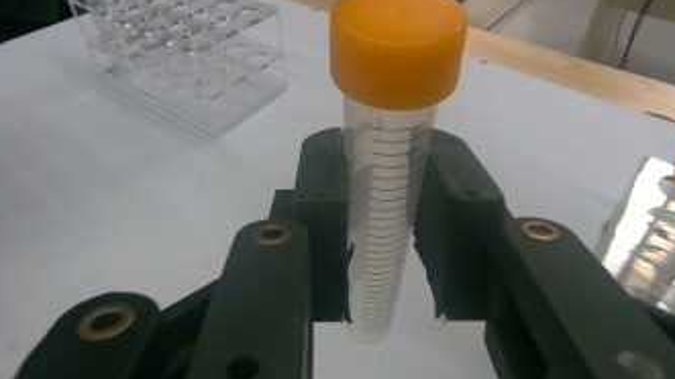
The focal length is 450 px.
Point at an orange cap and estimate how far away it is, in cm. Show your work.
Pixel: (398, 23)
Endpoints: (331, 45), (461, 45)
Apparent size = 461 − 331 = 130 px
Actual size ≈ 1.8 cm
Depth = focal length × actual size ÷ apparent size = 450 × 1.8 ÷ 130 = 6.2 cm
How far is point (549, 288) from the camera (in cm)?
5.8
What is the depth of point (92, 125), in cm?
34.1
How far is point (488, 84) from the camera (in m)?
0.379
